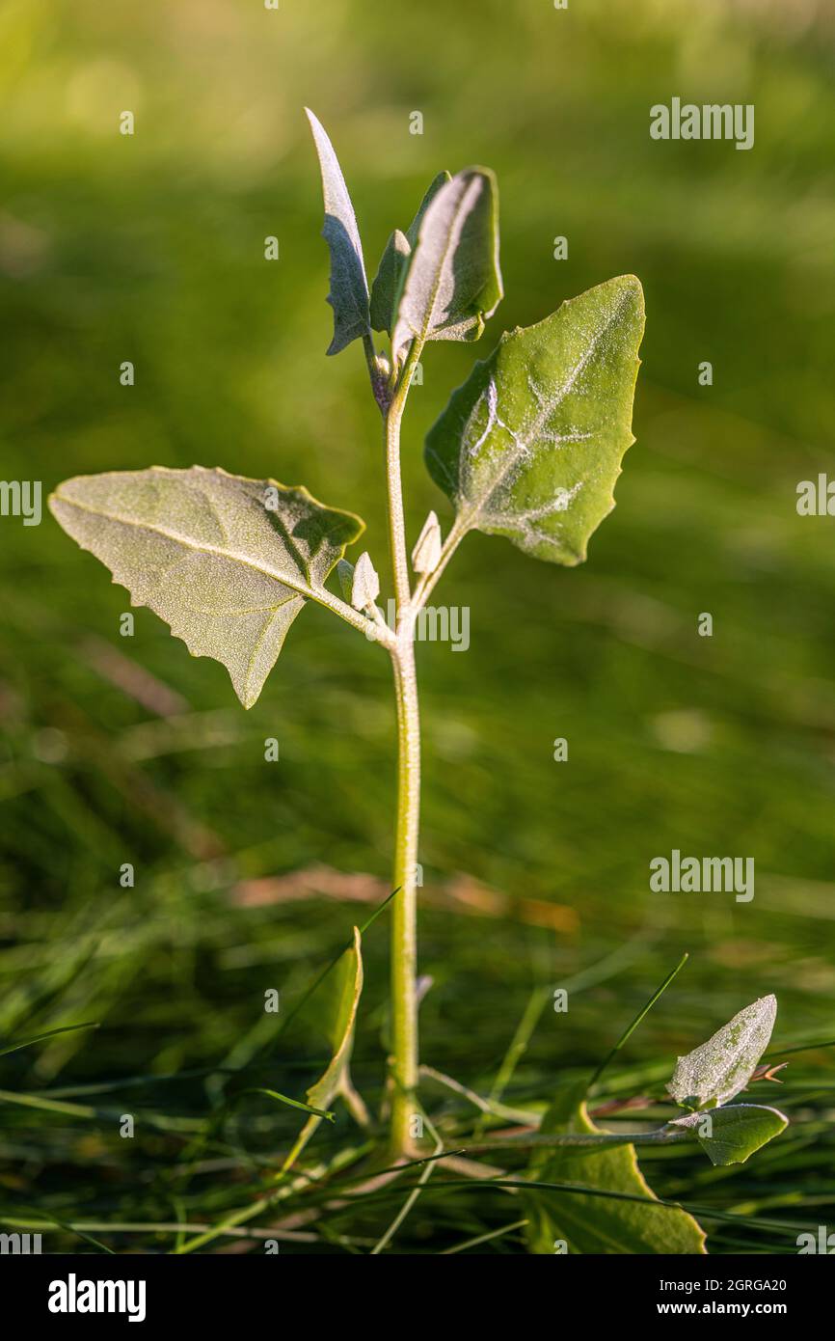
<question>Before the grasp: does the lower leaf near ground @ (x=598, y=1210) fit within a 5 centimetres grip aperture? Write 1 for yes and 0 for no.</question>
<answer>1</answer>
<question>Let's figure out how wide the plant stem @ (x=406, y=790) is. Reply in plain English.</question>
<answer>About 0.3 centimetres.</answer>
<question>Give the true size of the arrow-shaped leaf @ (x=210, y=554) along its longest axis. Reply in plain English.</question>
<answer>Estimated 4.2 centimetres.</answer>
<question>How much does the plant stem @ (x=406, y=790) measure along its longest side? Reply in plain English.</question>
<answer>Roughly 12.2 centimetres at its longest.</answer>
<question>Camera distance of the plant stem @ (x=406, y=790)? Reply in plain English.</question>
<answer>About 25.1 centimetres.</answer>
